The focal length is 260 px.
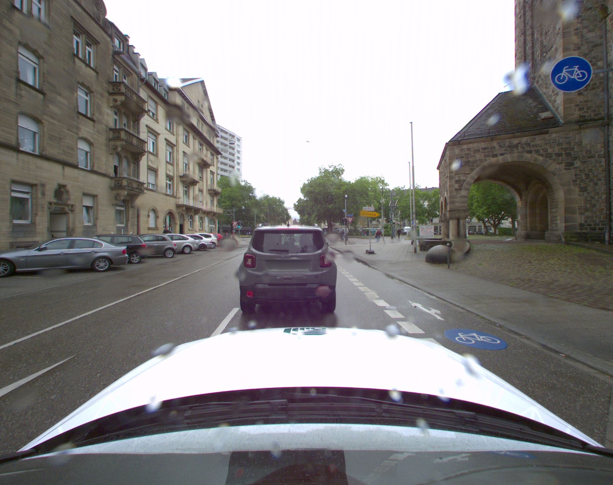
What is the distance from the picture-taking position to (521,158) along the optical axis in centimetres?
1478

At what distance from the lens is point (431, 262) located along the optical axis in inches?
449

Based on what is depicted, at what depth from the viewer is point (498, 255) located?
11.9m

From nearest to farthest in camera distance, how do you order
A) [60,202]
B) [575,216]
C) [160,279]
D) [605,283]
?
[605,283] → [160,279] → [575,216] → [60,202]

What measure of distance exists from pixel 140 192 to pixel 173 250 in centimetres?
824

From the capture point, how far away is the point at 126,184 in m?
19.6

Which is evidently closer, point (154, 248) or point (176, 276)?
point (176, 276)

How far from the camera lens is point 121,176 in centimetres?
2056

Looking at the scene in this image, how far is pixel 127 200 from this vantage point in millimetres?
21390

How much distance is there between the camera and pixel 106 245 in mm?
10840

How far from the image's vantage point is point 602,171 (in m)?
13.6

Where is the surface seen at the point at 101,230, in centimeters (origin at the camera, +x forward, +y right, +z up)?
(1847, -1492, 87)

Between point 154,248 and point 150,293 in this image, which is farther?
point 154,248

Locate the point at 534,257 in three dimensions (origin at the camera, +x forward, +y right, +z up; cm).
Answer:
(1090, 931, -58)

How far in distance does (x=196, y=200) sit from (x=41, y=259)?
1089 inches

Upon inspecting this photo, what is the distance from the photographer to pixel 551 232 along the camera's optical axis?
1556 centimetres

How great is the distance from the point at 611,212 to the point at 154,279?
70.1 feet

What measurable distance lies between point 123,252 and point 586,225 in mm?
22882

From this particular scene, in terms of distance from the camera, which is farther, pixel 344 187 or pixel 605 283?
pixel 344 187

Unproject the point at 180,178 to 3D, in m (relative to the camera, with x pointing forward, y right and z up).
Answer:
(30.82, -15.35, 7.71)

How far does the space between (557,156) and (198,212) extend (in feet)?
117

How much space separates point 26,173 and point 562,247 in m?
27.6

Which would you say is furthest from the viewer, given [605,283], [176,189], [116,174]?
[176,189]
